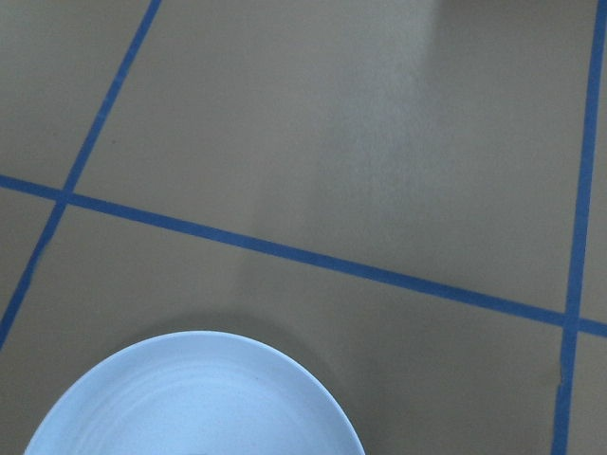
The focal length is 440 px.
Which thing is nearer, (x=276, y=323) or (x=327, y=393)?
(x=327, y=393)

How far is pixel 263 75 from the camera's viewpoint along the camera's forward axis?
38.3 centimetres

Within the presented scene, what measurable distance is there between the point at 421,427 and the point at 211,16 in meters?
0.384

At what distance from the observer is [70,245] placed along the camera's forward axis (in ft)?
1.133

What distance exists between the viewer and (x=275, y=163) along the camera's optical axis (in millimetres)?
358

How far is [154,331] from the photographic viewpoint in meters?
0.324

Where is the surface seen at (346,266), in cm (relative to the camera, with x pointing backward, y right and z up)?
(-33.1, 3.2, -3.1)

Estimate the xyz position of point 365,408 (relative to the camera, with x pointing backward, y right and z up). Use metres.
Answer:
(-0.303, 0.042, -0.126)

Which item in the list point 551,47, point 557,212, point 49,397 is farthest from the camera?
point 551,47

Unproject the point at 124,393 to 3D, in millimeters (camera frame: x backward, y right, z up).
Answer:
(-300, -123, -115)

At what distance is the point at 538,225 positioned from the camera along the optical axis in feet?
1.094

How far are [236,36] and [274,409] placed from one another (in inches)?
12.38

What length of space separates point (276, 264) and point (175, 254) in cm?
7.9

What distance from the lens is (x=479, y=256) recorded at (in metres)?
0.329

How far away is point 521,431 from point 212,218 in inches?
10.50

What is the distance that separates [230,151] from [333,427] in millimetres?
222

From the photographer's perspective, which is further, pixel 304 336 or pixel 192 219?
pixel 192 219

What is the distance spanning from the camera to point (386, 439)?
297 millimetres

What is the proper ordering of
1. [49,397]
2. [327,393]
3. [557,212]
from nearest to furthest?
1. [327,393]
2. [49,397]
3. [557,212]

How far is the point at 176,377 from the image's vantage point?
0.304 meters

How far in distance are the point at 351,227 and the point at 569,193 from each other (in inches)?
6.74

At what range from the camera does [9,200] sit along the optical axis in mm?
359

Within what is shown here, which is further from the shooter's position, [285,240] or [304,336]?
[285,240]
